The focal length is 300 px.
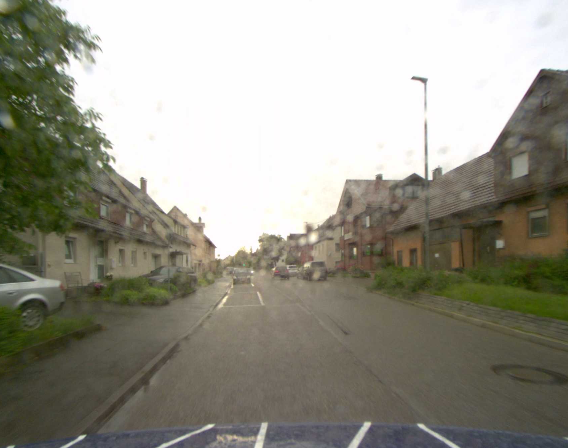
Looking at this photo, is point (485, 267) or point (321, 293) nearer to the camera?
point (485, 267)

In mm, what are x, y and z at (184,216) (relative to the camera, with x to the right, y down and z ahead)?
(-15051, -948, 45393)

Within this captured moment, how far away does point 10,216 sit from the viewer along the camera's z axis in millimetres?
6173

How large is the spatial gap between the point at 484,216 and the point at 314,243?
1478 inches

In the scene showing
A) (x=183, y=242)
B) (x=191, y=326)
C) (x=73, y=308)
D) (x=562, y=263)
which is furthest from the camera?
(x=183, y=242)

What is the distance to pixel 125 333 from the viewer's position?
22.7ft

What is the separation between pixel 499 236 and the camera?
1528 cm

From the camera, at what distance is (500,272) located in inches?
525

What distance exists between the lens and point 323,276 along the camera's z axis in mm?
30377

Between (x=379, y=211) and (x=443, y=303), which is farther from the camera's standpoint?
(x=379, y=211)

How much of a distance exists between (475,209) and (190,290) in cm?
1618

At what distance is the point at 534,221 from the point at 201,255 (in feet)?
128

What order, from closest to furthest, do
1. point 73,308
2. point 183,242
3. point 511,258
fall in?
point 73,308
point 511,258
point 183,242

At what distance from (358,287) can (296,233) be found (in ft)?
201

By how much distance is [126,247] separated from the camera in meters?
16.4

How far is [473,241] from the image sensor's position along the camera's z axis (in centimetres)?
1676

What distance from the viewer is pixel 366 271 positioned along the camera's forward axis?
102ft

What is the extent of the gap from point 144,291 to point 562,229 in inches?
636

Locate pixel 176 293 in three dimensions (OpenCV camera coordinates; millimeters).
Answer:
(-5241, 3399, 14108)

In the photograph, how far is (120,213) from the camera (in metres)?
17.0

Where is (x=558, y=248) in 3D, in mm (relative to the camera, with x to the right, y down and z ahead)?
(10590, 1055, 12471)

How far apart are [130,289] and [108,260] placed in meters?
4.36
